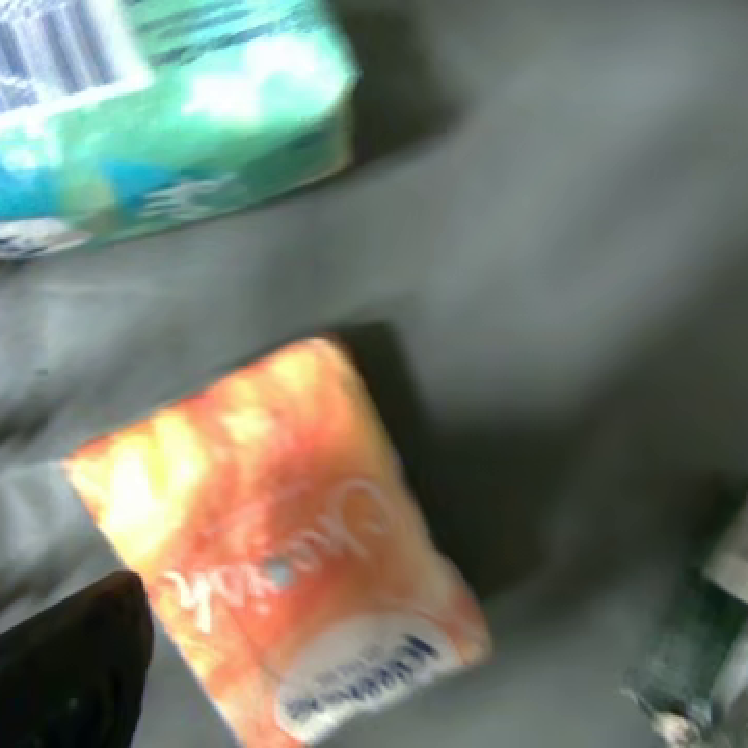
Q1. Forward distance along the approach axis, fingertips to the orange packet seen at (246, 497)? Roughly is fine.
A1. Only counting the approach direction, the orange packet seen at (246, 497) is forward of the fingertip plane by 3 centimetres.

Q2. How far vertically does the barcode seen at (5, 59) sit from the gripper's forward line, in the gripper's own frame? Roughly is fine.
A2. Seen from the wrist camera, the barcode seen at (5, 59) sits off the gripper axis vertically, at 7 centimetres up.

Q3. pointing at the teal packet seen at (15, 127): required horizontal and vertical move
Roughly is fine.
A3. Before approaching the teal packet seen at (15, 127), the arm must first move 6 centimetres to the left and 6 centimetres up.

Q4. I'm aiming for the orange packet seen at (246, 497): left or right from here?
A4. Relative to the gripper, the orange packet seen at (246, 497) is on the left.

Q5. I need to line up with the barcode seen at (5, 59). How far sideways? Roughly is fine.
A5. Relative to the jaws, the side-to-side position of the barcode seen at (5, 59) is 6 centimetres to the left.

